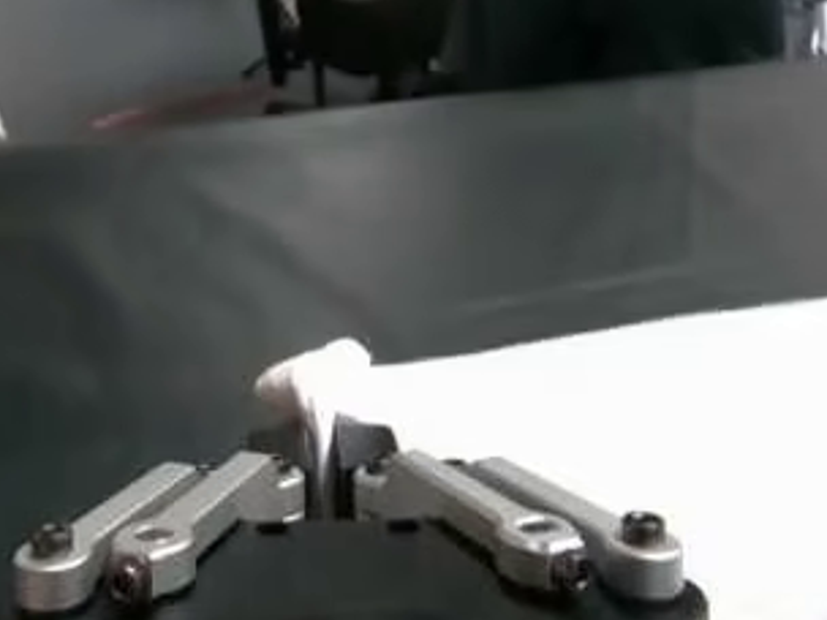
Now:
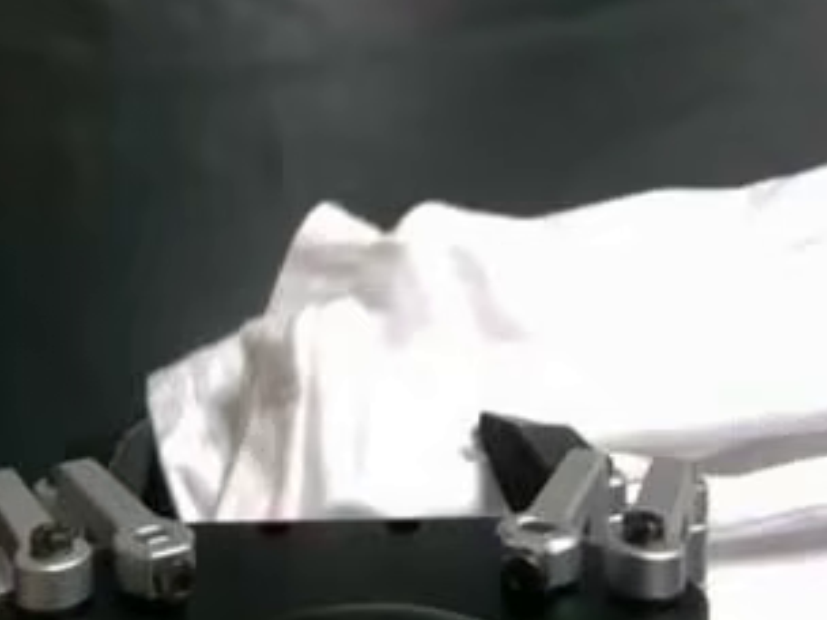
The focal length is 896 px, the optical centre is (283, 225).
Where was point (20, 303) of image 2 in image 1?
out of view
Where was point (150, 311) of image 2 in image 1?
out of view
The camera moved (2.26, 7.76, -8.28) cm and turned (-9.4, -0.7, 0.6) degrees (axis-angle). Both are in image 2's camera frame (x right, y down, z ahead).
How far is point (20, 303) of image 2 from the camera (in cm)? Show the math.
Same point in image 1: out of view, so can't triangulate
Depth ~ 29.6 cm
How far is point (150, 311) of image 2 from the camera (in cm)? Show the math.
Same point in image 1: out of view, so can't triangulate
Depth ~ 29.0 cm
